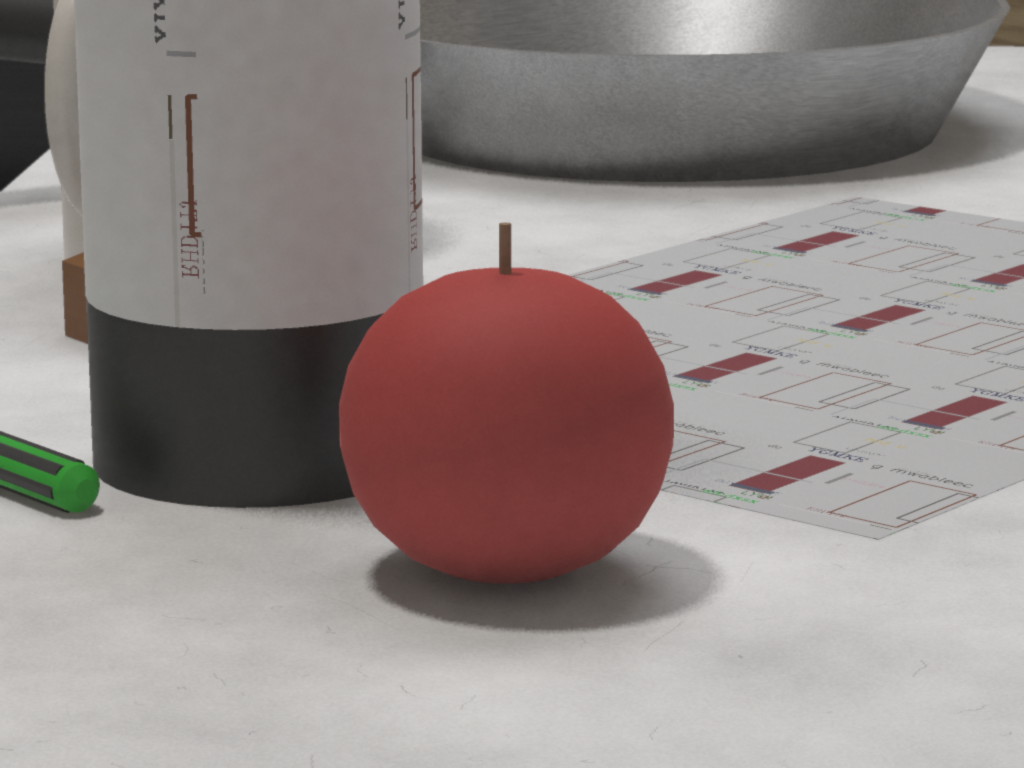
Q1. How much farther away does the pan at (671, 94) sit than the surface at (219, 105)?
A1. 34.9cm

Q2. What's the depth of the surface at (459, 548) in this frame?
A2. 64.3cm

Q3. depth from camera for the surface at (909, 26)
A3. 120.4cm

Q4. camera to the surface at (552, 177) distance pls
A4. 107.6cm

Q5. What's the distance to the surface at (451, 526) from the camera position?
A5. 63.9cm

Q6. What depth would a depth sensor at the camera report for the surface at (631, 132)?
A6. 105.4cm

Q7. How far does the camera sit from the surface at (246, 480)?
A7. 71.5cm

